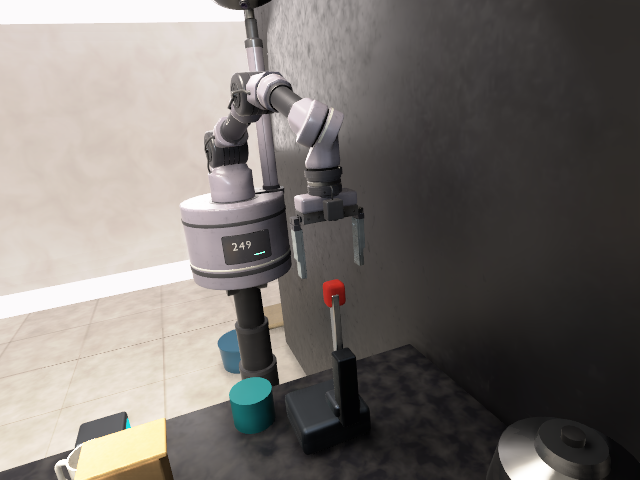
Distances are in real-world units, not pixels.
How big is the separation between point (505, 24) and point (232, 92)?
563mm

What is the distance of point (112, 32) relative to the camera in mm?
4171

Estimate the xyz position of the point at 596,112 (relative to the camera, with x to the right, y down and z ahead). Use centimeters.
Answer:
(39.7, -18.3, 58.2)

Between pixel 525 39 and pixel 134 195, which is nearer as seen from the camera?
pixel 525 39

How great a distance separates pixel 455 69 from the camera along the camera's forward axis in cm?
83.1

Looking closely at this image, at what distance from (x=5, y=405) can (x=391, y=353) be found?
2695 mm

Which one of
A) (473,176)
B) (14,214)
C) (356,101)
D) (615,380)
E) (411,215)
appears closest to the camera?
(615,380)

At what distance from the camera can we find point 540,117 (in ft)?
2.192

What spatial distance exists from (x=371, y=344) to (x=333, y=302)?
78.5cm

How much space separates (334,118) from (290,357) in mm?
2355

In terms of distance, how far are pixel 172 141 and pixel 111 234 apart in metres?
1.273

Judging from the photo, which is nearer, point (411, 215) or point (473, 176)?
point (473, 176)

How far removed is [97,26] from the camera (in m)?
4.114

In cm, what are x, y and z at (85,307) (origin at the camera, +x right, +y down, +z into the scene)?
(-226.4, 65.2, 391.5)

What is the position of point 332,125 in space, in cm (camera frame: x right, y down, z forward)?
(2.1, -19.4, 68.7)

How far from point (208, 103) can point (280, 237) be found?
12.735 feet

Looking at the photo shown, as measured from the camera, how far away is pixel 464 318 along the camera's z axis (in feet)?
3.137

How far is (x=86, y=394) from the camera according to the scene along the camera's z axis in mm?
2603

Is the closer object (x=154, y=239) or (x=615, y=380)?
(x=615, y=380)

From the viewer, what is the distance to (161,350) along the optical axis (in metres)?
3.037

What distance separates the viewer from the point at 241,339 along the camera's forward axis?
1451mm

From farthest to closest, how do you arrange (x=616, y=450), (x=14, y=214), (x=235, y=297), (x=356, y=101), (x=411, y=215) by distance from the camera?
(x=14, y=214) > (x=235, y=297) > (x=356, y=101) > (x=411, y=215) > (x=616, y=450)

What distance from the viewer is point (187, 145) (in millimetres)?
4699
